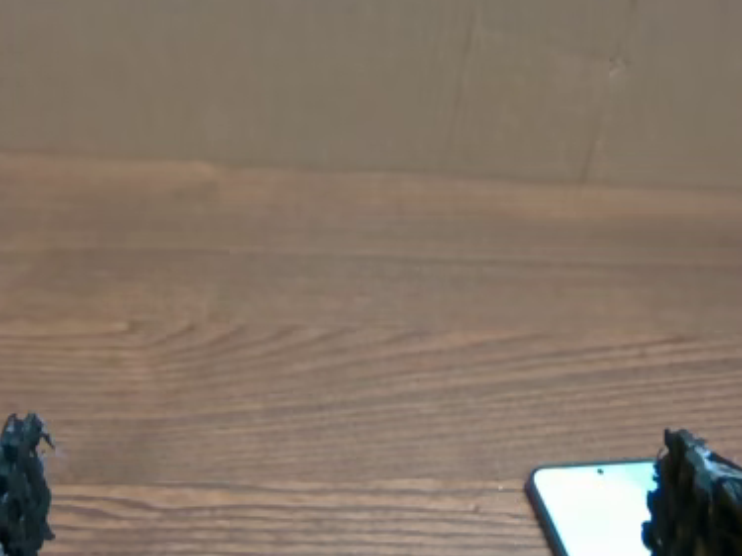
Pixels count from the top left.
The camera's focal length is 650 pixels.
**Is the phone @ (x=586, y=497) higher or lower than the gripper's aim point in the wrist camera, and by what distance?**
17 cm down

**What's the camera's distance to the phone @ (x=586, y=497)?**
30 cm

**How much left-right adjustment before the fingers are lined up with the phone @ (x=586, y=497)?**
11 cm to the right

